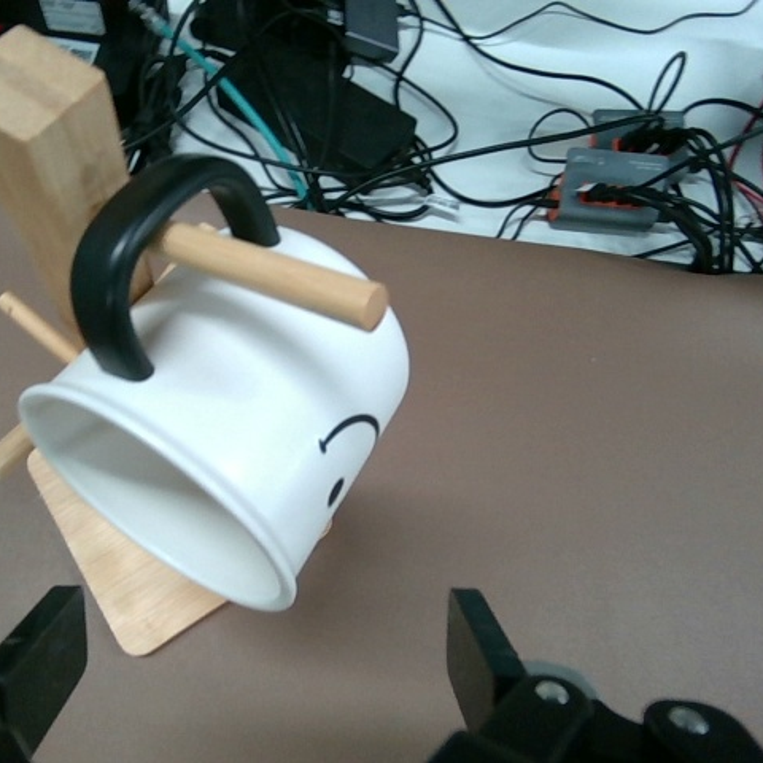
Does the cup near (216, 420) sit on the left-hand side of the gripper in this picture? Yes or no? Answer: yes
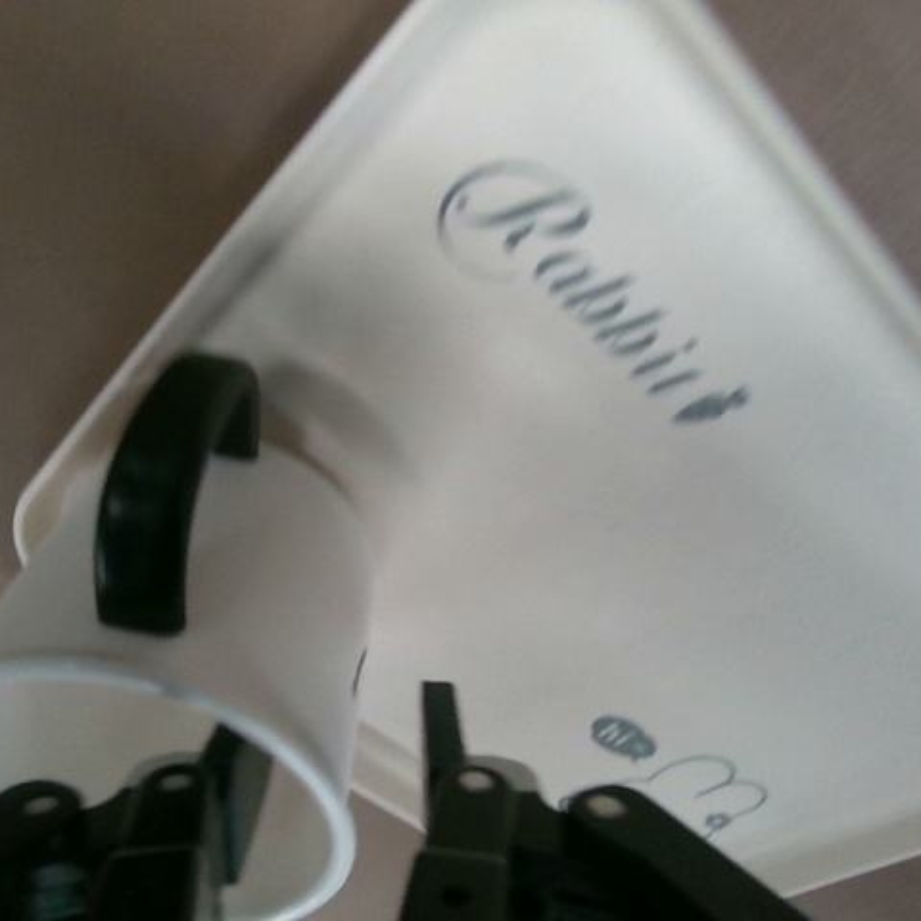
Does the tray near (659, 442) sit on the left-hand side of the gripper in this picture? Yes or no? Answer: no
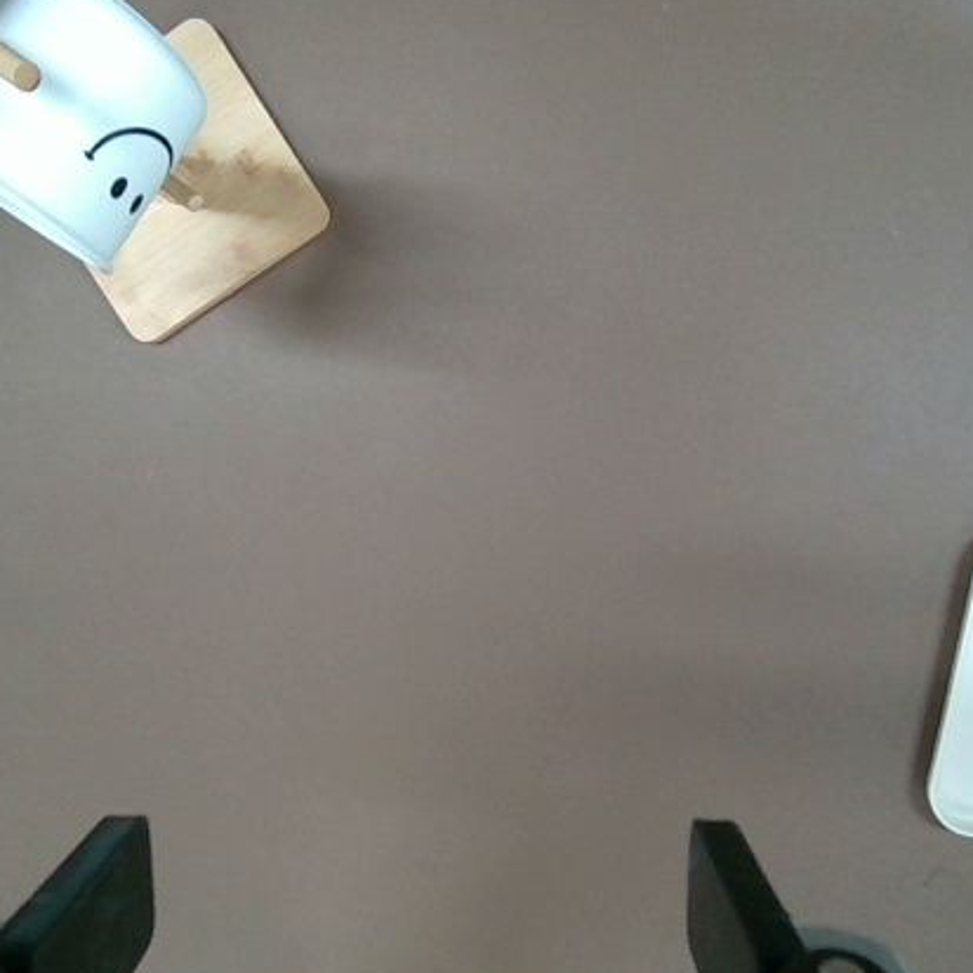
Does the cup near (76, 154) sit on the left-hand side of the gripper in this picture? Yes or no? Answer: yes
